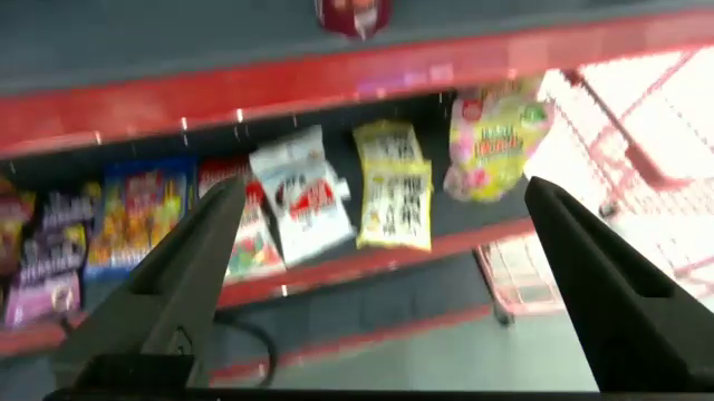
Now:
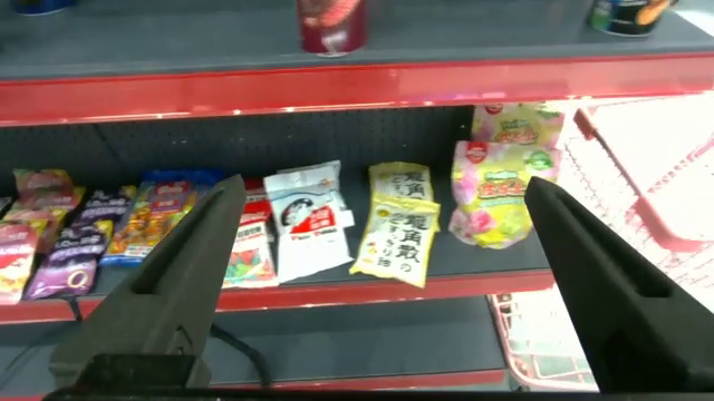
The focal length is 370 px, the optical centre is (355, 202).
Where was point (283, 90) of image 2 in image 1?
[309, 84]
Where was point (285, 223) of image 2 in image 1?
[280, 203]
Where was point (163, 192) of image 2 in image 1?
[135, 186]
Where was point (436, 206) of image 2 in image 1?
[428, 165]
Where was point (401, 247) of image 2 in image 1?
[402, 212]
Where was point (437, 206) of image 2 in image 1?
[429, 165]
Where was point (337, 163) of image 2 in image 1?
[319, 129]
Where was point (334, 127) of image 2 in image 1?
hidden
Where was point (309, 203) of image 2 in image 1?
[302, 179]
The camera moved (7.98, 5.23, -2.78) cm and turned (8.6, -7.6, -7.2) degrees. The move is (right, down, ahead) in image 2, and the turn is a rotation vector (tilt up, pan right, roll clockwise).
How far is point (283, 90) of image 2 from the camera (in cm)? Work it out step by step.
In image 1: (309, 84)
Lens distortion: small
Corrected for the turn = (309, 84) rotated by (-8.6, 7.6, 7.2) degrees = (370, 142)
Shift in x = 370 - 283 = 87 px
Pixels from centre = 370 - 355 = 15 px
Depth = (focal length * move right - pixels from centre * move ahead) / shift = (370 * 7.98 - 15 * (-2.78)) / 87 = (2952.6 - (-41.7)) / 87 = 2994.3 / 87 = 34.4 cm
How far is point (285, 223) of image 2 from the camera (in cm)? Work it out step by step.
In image 1: (280, 203)
Lens distortion: small
Corrected for the turn = (280, 203) rotated by (-8.6, 7.6, 7.2) degrees = (326, 252)
Shift in x = 326 - 285 = 41 px
Pixels from centre = 326 - 355 = -29 px
Depth = (focal length * move right - pixels from centre * move ahead) / shift = (370 * 7.98 - (-29) * (-2.78)) / 41 = (2952.6 - 80.62) / 41 = 2871.98 / 41 = 70.0 cm
